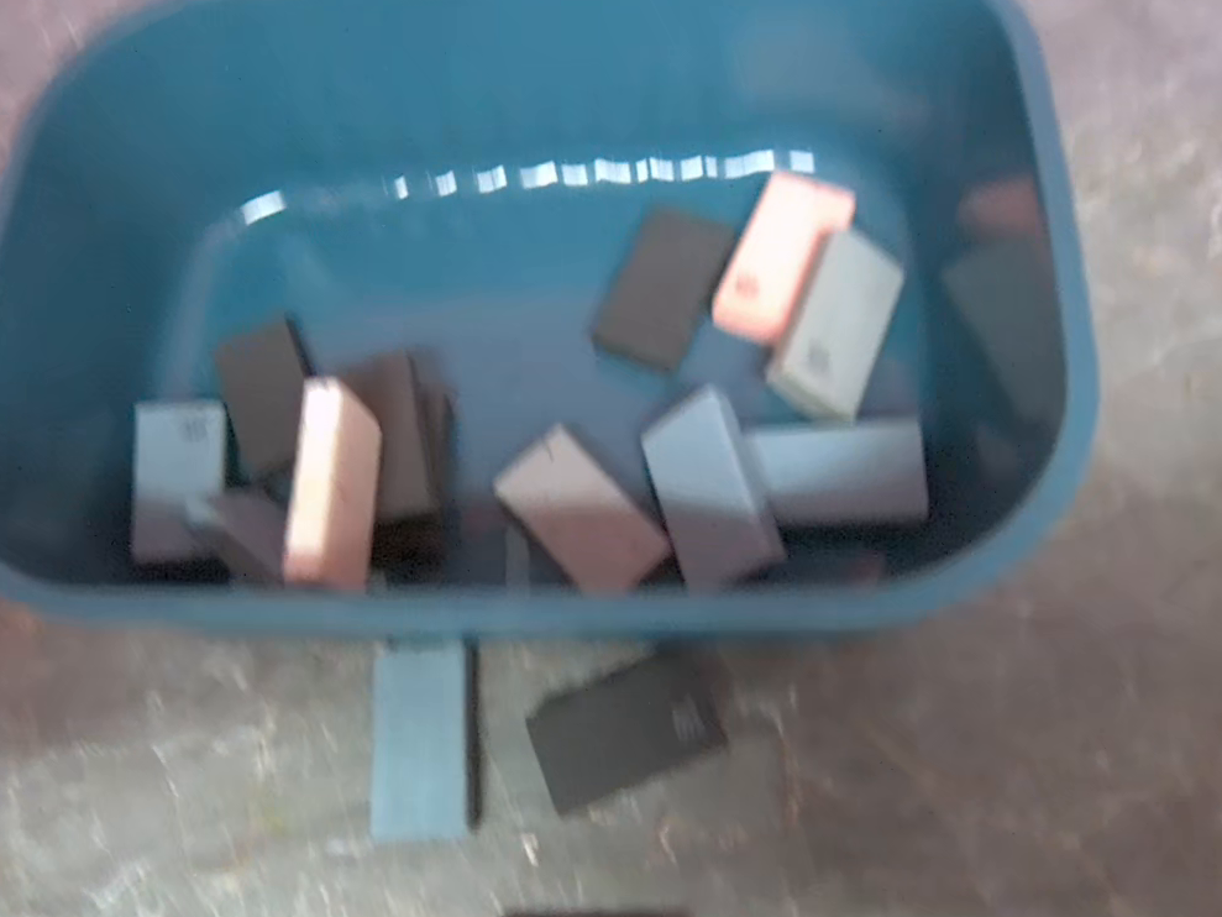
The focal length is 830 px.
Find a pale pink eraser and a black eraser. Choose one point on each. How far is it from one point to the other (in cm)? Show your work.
Pale pink eraser: at (803, 205), depth ≈ 23.6 cm
Black eraser: at (630, 726), depth ≈ 20.2 cm
Gap in the image plane ≈ 14.2 cm
Depth gap = 23.6 - 20.2 = 3.4 cm
Total distance = √(gap in the image plane² + depth gap²) = √(14.2² + 3.4²) = 14.6 cm
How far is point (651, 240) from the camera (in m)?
0.241
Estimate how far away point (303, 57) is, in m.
0.233
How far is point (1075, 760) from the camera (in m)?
0.195
